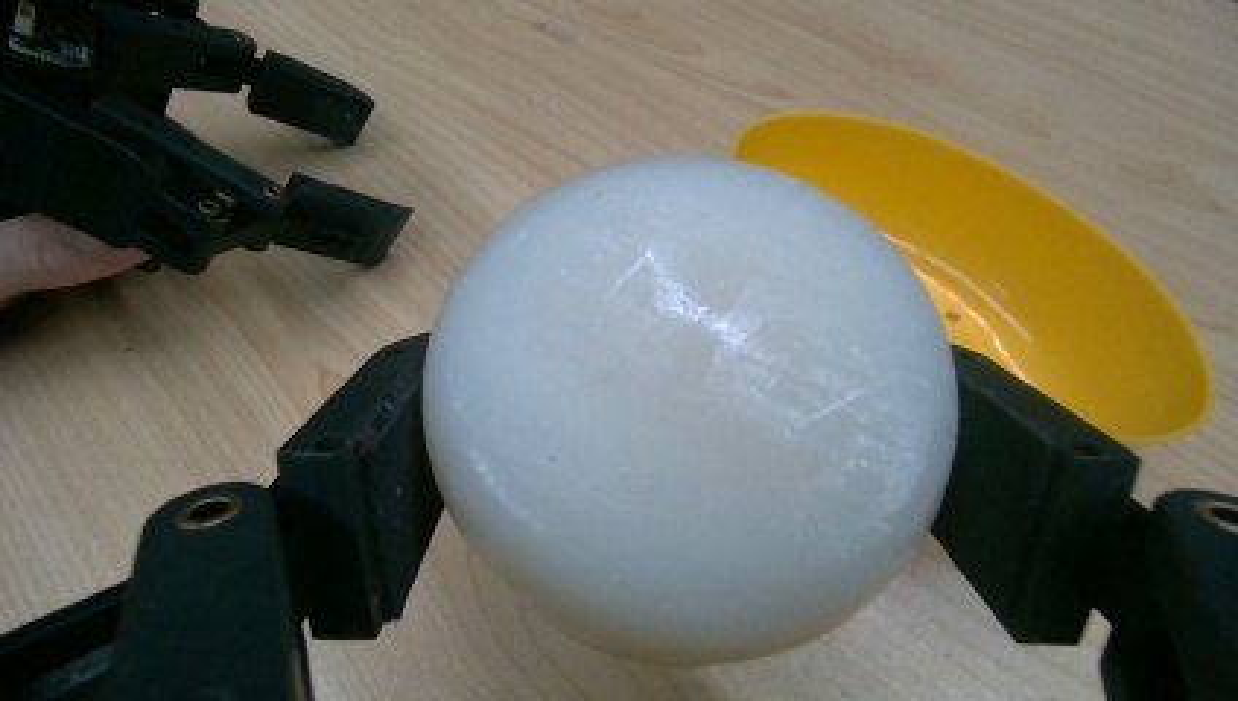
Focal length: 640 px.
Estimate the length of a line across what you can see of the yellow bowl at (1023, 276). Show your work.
Physical size ≈ 12.6 cm
Edge pixels: (774, 115), (1209, 405)
Size in the image = √((1209 − 774)² + (405 − 115)²) = 523 px
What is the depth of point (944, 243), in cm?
19.7
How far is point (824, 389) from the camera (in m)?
0.069
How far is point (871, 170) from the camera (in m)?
0.194
